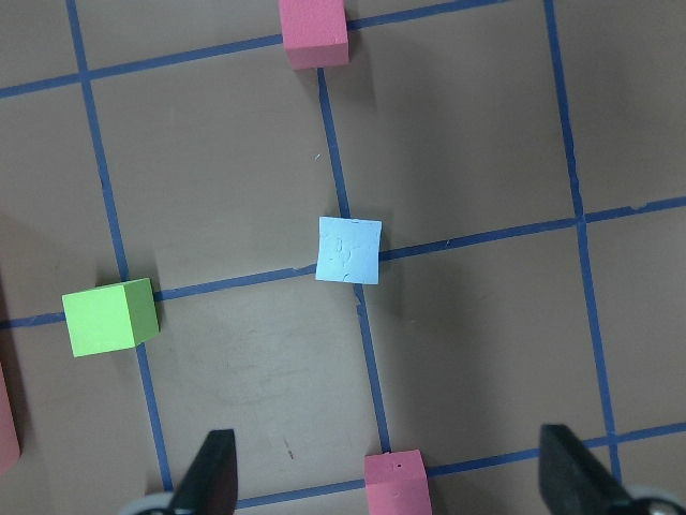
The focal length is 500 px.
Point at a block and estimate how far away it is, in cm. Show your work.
Location: (113, 317)
Edges: (105, 287), (117, 349)
Size in pixels = √((117 − 105)² + (349 − 287)²) = 63 px
Real size ≈ 6.0 cm
Depth = focal length × real size / size in pixels = 500 × 6.0 / 63 = 47.6 cm
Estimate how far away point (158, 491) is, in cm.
54.3
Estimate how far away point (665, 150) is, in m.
0.513
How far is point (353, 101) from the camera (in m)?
0.515
